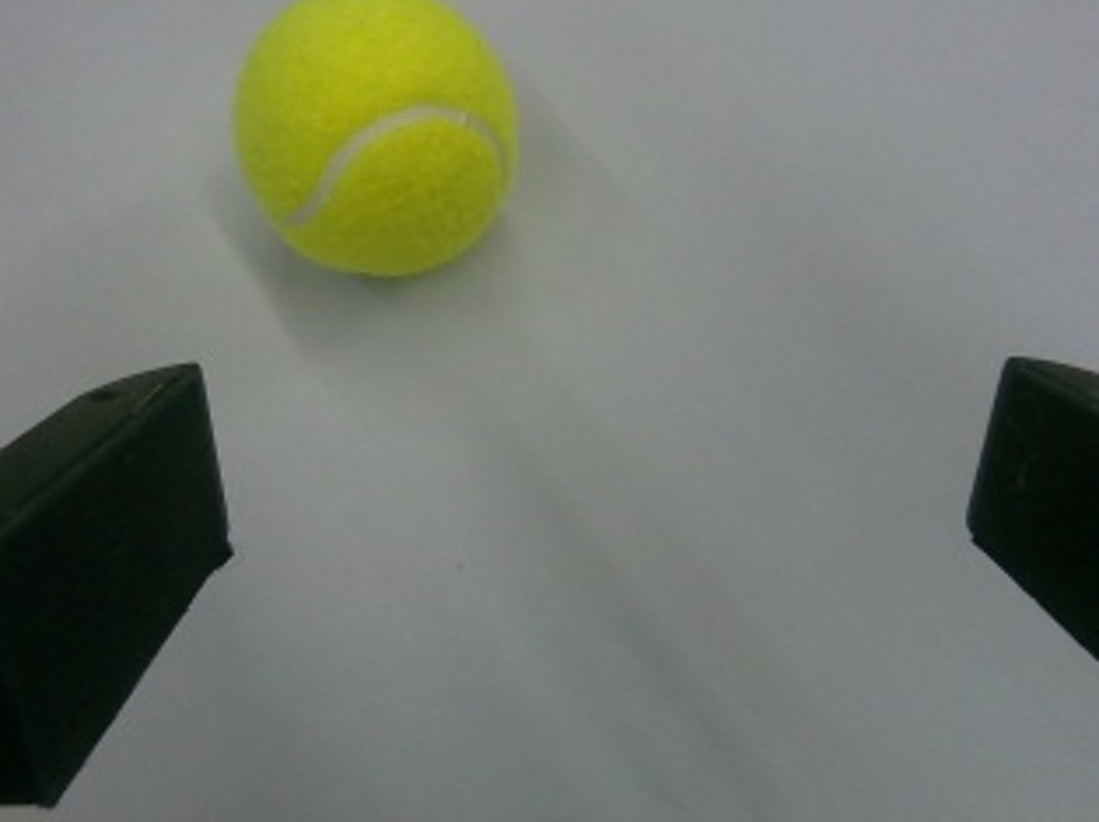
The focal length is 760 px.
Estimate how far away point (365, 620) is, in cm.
17.7
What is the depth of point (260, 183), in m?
0.168
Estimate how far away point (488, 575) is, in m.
0.183
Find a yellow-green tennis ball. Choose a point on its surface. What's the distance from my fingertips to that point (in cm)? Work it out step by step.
Where the fingertips would meet: pixel (601, 446), depth: about 11.2 cm
Yellow-green tennis ball: pixel (376, 110), depth: about 15.5 cm
Forward = object depth - fingertip depth = 15.5 - 11.2 = 4.3 cm
Right of the fingertips: about -4.2 cm
Down from the fingertips: about -6.6 cm
Distance = sqrt(forward^2 + right^2 + down^2) = sqrt(4.3^2 + (-4.2)^2 + (-6.6)^2) = 8.9 cm
